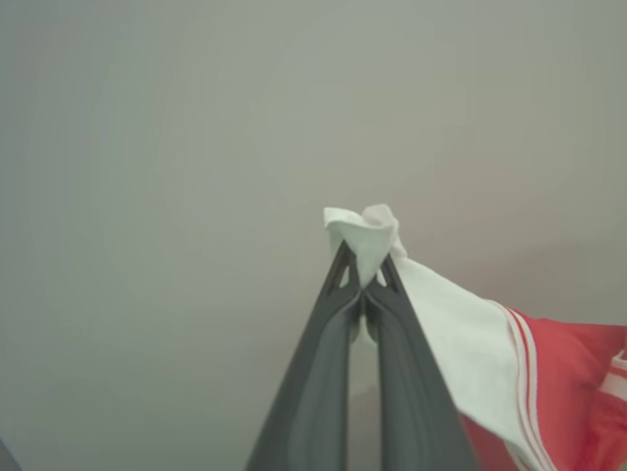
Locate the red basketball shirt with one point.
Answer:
(560, 372)

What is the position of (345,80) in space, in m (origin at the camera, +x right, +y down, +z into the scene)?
(0.026, -0.128, 0.255)

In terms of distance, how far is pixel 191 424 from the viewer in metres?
0.44

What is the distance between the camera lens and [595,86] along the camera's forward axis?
306 mm

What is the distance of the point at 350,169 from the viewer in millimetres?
302

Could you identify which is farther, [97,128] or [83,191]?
[83,191]

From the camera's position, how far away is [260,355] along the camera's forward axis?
40.0cm

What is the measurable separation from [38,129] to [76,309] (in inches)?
6.83

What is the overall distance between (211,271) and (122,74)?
181 mm

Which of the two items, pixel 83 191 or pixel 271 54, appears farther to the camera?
pixel 83 191

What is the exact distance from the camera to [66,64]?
23.9 cm

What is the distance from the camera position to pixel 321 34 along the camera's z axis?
0.782ft

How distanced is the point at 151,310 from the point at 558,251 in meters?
0.51

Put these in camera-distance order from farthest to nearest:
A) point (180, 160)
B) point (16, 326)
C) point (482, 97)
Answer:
point (16, 326) > point (482, 97) > point (180, 160)

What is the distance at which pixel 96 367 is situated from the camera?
0.37 m

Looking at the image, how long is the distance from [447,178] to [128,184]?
310mm

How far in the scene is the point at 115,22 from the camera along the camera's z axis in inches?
9.03

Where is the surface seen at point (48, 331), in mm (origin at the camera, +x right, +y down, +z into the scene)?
(-268, 97, 345)
